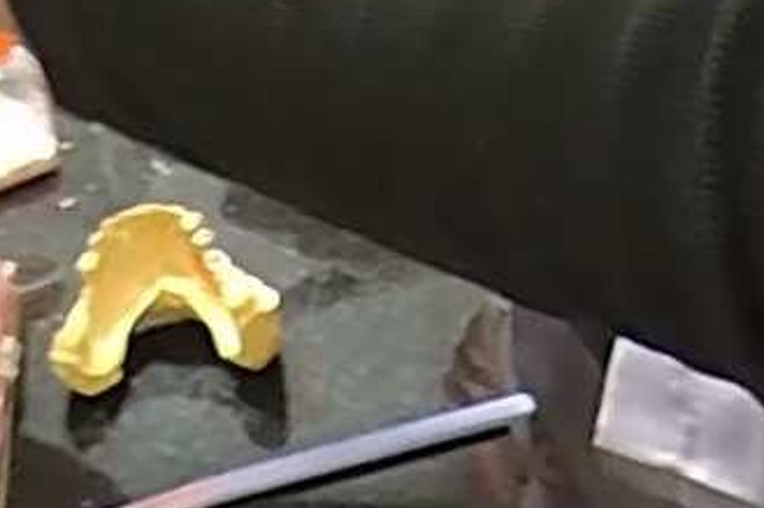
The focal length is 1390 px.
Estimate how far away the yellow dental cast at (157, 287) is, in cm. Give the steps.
Edges: (50, 342), (281, 342)
Actual size ≈ 7.6 cm
Size in the image = 281 - 50 = 231 px
Depth = focal length * actual size / size in the image = 1390 * 7.6 / 231 = 45.7 cm
